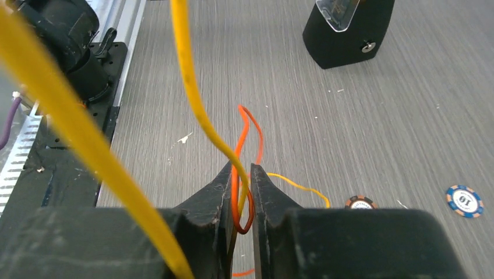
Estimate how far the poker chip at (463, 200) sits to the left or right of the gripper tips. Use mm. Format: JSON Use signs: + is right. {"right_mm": 267}
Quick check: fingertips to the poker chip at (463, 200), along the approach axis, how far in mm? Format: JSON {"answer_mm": 56}
